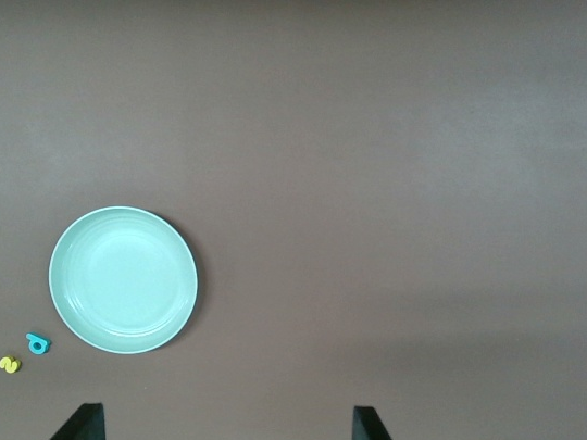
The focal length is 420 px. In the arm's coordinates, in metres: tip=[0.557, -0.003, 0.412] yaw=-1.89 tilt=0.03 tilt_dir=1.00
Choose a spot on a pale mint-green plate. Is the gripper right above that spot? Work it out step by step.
Pale mint-green plate: at (123, 272)
Going straight down, the gripper lands at: (258, 273)
Offset right in the picture ≈ -0.183 m
Offset up in the picture ≈ 0.004 m
Picture right, in the arm's axes = (cos(yaw), sin(yaw)) = (cos(-1.89), sin(-1.89)) = (-0.314, -0.949)
Picture up, in the arm's axes = (-sin(yaw), cos(yaw)) = (0.949, -0.314)
Move = offset right × picture right + offset up × picture up = -0.183 × (-0.314, -0.949) + 0.004 × (0.949, -0.314) = (0.061, 0.172) m
Goal = tip + move = (0.557, -0.003) + (0.061, 0.172) = (0.618, 0.169) m
Length of the move = √(0.061² + 0.172²) = 0.182 m
Lined up (within 0.02 m)? 0.182 ≥ 0.02, so no
